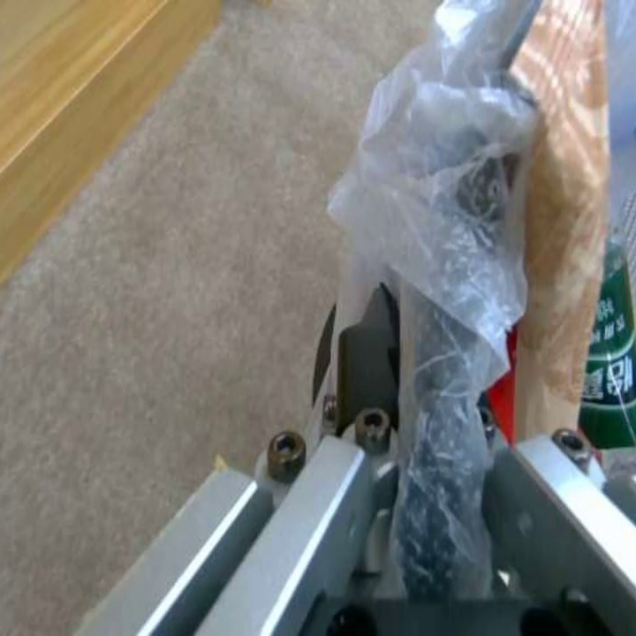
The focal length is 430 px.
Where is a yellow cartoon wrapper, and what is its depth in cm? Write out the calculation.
Location: (560, 63)
Edges: (526, 220), (607, 219)
Size in pixels = sqrt((607 - 526)**2 + (220 - 219)**2) = 81 px
Real size ~ 1.8 cm
Distance from the camera = focal length * real size / size in pixels = 430 * 1.8 / 81 = 9.6 cm
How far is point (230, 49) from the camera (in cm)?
65.6
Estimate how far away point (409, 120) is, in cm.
11.5
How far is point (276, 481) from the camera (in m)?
0.100
